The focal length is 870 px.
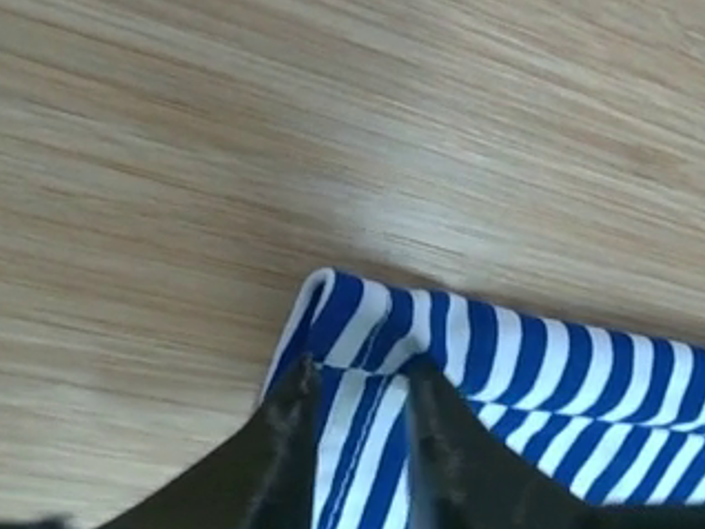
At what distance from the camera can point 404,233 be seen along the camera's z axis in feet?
0.49

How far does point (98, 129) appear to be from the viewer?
0.424 ft

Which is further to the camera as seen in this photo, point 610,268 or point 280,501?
point 610,268

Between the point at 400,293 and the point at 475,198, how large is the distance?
0.068ft

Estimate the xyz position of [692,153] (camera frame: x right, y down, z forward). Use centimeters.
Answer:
(6.2, -2.0, 15.7)

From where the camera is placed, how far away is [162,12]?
0.12 m

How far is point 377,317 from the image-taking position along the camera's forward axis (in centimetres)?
14.5

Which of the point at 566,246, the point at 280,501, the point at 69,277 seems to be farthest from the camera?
the point at 566,246

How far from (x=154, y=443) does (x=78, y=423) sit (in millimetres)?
13

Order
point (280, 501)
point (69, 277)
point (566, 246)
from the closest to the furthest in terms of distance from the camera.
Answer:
point (280, 501) < point (69, 277) < point (566, 246)

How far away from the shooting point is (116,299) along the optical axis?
0.459 ft

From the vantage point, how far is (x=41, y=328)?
13.9 cm

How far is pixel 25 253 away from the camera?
0.13 meters

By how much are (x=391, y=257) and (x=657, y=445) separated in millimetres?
75

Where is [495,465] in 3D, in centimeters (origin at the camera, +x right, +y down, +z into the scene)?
(1.6, 2.2, 9.5)

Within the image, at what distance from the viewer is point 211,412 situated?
0.500 feet

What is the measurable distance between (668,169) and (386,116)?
56mm

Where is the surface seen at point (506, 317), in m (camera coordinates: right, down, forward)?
(0.028, 0.010, 0.157)

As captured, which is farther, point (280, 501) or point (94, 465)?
point (94, 465)

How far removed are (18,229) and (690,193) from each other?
117mm

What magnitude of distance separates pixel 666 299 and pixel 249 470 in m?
0.10

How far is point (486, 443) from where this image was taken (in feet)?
0.34
